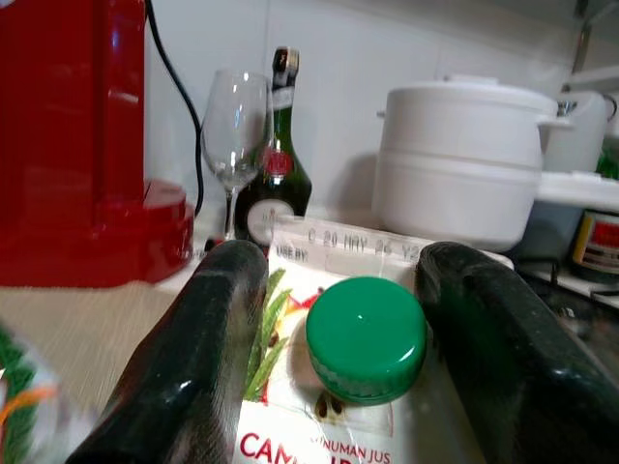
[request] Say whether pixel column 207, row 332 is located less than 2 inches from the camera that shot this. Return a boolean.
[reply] False
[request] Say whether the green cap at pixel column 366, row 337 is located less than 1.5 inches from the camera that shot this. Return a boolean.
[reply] False
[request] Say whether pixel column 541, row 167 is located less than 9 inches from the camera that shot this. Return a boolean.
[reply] False
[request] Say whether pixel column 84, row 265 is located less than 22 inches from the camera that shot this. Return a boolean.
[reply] True
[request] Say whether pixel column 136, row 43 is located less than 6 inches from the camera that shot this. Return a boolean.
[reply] False
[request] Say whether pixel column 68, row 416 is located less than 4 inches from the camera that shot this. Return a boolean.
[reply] False
